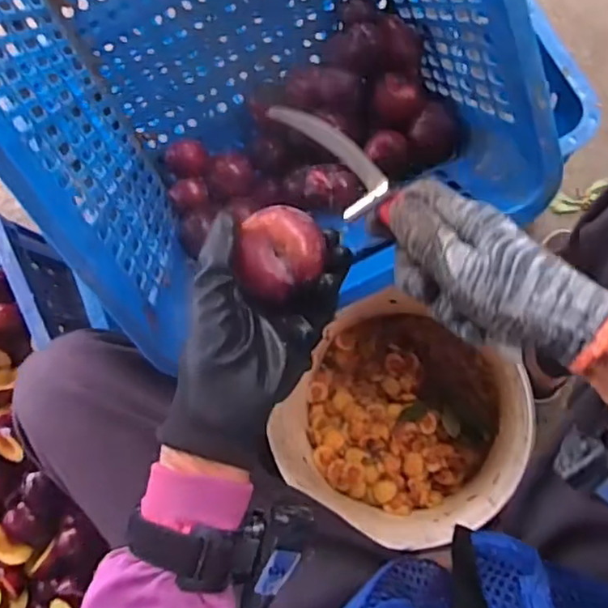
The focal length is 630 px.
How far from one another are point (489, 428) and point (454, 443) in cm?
5.8

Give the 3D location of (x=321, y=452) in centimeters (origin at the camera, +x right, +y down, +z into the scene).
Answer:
(2.3, 17.2, 72.9)

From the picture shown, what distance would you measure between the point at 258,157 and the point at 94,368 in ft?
1.048

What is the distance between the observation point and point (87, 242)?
49.3cm

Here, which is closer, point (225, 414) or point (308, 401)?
point (225, 414)

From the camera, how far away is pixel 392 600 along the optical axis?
17.63 inches

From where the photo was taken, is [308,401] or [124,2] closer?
[124,2]

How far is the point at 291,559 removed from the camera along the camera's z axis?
1.325 ft

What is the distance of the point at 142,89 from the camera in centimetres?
71.7

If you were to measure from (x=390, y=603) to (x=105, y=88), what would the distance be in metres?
0.585

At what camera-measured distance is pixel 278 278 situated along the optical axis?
38.9 centimetres

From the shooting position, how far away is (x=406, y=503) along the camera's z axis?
0.714 meters

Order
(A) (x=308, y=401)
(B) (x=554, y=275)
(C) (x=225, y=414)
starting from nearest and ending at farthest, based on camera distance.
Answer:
1. (B) (x=554, y=275)
2. (C) (x=225, y=414)
3. (A) (x=308, y=401)

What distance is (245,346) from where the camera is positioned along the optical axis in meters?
0.384

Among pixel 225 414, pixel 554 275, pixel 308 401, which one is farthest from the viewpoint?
pixel 308 401

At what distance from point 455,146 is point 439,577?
1.365 ft

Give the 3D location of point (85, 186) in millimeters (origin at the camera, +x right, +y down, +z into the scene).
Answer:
(-182, -99, 544)

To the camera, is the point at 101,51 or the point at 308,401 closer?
the point at 101,51

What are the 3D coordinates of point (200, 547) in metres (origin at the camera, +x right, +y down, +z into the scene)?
(-0.057, 0.137, 0.361)

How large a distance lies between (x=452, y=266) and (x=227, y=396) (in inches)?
6.07

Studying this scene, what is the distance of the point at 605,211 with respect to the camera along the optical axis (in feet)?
1.520

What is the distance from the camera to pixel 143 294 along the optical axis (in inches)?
21.64

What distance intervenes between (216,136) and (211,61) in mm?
81
